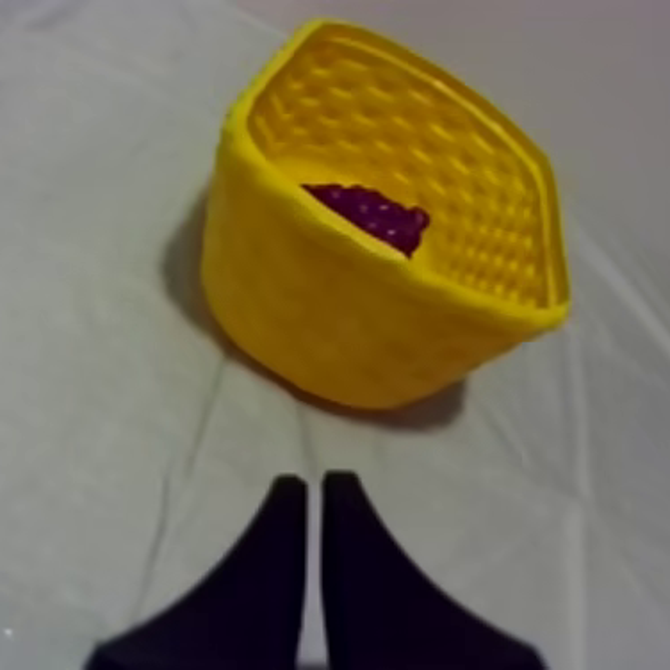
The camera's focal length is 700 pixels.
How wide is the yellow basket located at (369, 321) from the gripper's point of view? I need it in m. 0.156
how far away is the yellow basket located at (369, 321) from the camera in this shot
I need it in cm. 29.0
